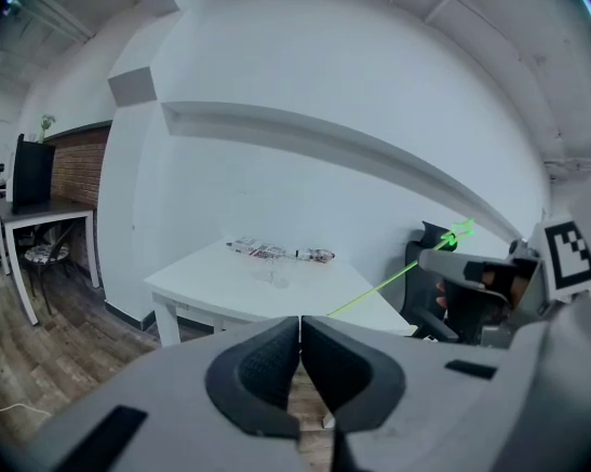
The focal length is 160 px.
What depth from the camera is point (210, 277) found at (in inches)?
19.15

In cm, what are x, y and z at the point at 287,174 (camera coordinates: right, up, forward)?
(-4.3, 34.6, 87.7)

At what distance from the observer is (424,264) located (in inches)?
6.11

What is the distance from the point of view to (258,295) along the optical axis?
46.3 cm

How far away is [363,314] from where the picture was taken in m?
0.462

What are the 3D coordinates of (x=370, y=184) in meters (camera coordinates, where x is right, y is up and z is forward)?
(0.451, 0.314, 0.909)

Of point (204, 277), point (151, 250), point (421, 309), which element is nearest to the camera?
point (204, 277)

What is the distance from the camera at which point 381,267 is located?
101.9 cm

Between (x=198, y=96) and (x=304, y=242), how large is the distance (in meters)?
1.006

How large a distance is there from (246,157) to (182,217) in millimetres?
542

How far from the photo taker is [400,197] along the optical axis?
934 millimetres

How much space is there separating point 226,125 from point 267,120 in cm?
24.5

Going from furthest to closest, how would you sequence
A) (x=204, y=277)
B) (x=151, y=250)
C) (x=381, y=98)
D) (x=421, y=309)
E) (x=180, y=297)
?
(x=151, y=250), (x=381, y=98), (x=421, y=309), (x=204, y=277), (x=180, y=297)

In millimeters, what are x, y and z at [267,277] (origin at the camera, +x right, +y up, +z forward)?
(-104, -153, 592)

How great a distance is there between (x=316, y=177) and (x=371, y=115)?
0.456m

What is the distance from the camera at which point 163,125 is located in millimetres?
700

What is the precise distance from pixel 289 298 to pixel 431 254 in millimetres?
413

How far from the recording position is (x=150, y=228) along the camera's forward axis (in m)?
0.833

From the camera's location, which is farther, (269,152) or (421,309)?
(269,152)

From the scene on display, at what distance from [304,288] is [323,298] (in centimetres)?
7.9

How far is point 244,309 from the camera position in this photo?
383 mm

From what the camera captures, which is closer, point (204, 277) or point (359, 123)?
point (204, 277)

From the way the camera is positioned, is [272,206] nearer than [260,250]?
No
